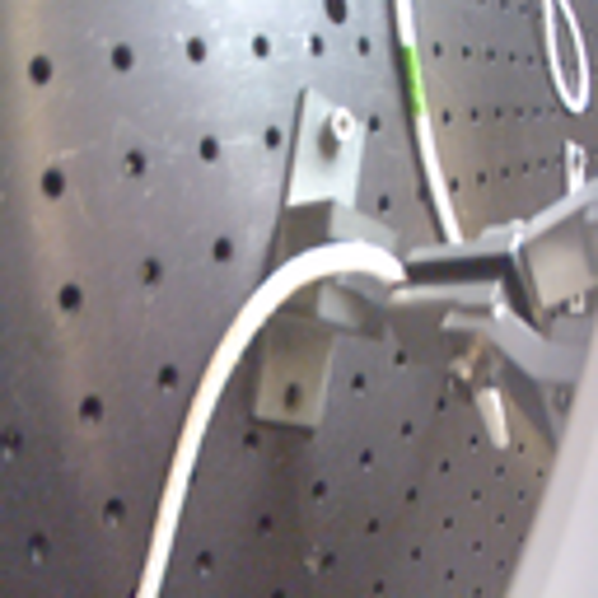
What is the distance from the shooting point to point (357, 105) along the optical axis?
189 mm

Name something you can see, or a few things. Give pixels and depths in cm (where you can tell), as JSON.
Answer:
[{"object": "cable", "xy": [217, 371]}, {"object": "clip", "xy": [324, 221], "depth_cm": 14.8}]

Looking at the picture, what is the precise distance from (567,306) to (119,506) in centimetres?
29.4

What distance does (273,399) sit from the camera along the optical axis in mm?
166

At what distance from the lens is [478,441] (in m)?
0.25

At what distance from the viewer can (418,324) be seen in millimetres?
128

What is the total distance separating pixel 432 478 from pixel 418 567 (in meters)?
0.03

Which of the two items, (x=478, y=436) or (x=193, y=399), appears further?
(x=478, y=436)

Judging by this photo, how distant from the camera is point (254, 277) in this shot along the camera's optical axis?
0.536 ft

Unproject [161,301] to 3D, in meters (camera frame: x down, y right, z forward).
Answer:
(0.000, -0.043, 0.144)

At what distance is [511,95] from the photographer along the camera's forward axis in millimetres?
262

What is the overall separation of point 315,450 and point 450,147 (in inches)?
4.98

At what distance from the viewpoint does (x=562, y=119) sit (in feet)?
1.01

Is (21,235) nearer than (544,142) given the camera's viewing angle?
Yes

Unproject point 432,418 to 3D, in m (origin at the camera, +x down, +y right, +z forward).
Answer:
(0.041, 0.060, 0.222)

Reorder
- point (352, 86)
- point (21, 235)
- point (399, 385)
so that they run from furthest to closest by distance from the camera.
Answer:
1. point (399, 385)
2. point (352, 86)
3. point (21, 235)

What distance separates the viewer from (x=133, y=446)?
13.9cm

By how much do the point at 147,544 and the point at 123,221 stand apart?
0.246ft
